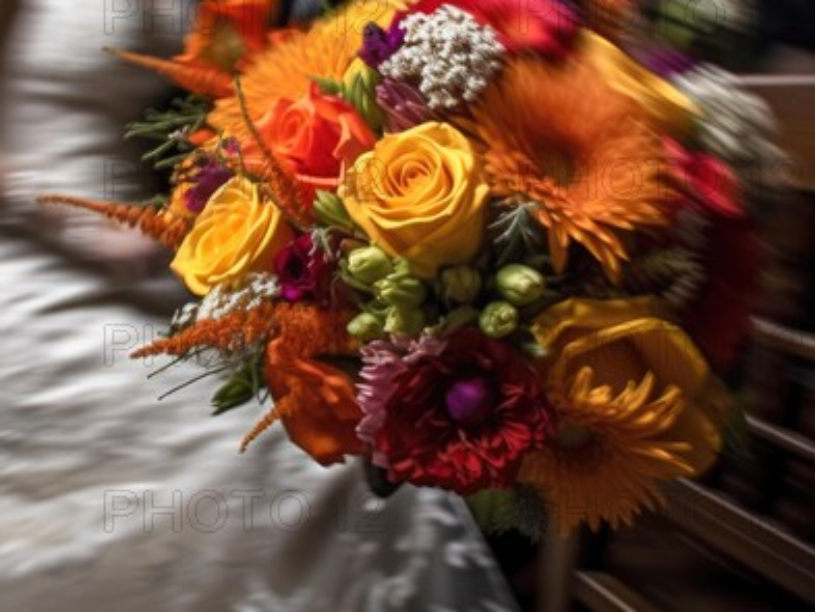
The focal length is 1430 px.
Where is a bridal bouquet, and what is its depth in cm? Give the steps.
Location: (467, 225)
Endpoints: (150, 119), (747, 318)
Span in the image = √((747 − 150)² + (318 − 119)²) = 629 px
True span ≈ 36.6 cm
Distance = focal length × true span / span in the image = 1430 × 36.6 / 629 = 83.2 cm
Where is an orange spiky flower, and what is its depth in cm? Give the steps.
Location: (571, 158)
Endpoints: (500, 77), (637, 229)
Span in the image = √((637 − 500)² + (229 − 77)²) = 205 px
True span ≈ 11.7 cm
Distance = focal length × true span / span in the image = 1430 × 11.7 / 205 = 81.6 cm
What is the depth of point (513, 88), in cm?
83.2
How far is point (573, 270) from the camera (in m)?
0.83
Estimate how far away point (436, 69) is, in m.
0.82
